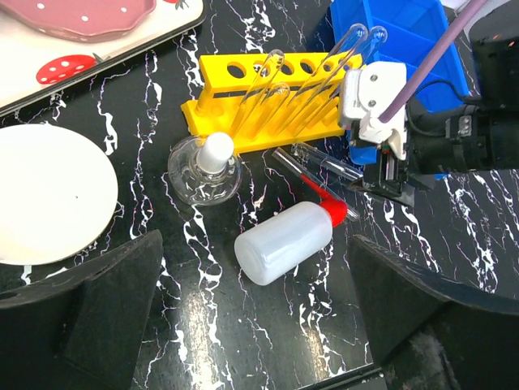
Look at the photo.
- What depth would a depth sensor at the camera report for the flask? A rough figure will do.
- 305 mm
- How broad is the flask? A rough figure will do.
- 76 mm
